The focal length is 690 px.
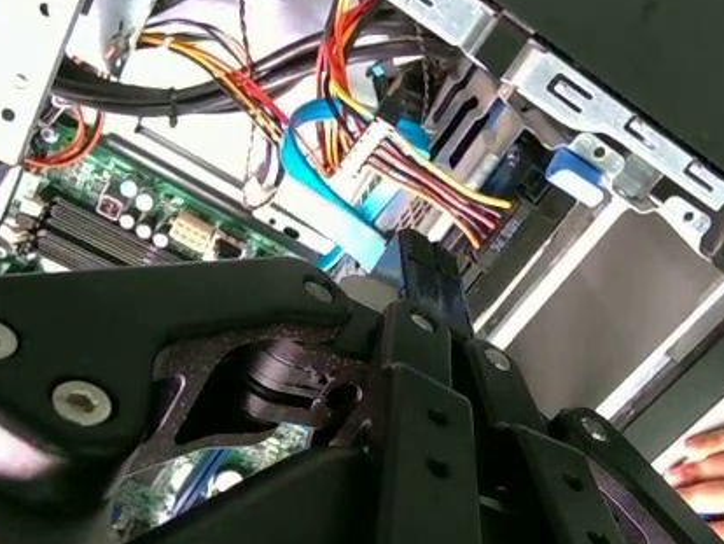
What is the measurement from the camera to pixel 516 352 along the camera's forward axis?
34.9cm

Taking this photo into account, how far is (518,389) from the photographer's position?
0.403ft

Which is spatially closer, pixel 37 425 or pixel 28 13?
pixel 37 425

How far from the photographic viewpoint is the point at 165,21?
0.319 metres

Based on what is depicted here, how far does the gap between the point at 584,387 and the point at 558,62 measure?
0.140 m

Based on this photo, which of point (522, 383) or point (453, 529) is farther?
point (522, 383)

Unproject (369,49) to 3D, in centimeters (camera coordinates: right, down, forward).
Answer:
(0.3, -8.5, 27.2)

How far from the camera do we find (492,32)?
0.574 ft

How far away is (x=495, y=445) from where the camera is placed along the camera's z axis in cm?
10.6

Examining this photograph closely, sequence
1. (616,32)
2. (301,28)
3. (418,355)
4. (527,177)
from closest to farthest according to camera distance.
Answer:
1. (418,355)
2. (616,32)
3. (527,177)
4. (301,28)

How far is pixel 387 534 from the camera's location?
69mm

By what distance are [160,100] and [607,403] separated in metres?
0.210

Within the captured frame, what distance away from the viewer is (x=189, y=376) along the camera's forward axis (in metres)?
0.096

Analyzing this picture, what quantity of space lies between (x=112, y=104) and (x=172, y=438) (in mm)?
210

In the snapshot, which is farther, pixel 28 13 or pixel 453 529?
pixel 28 13

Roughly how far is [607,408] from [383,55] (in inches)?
6.15

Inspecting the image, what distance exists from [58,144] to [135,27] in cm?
9.6

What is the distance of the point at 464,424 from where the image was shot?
9.4 centimetres

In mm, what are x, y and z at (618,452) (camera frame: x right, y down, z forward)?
(44, 31, 116)

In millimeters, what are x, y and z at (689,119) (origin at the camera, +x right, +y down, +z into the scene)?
(85, -39, 180)

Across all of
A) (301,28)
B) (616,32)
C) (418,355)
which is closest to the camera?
(418,355)

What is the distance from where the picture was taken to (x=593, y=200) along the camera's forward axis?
202 millimetres
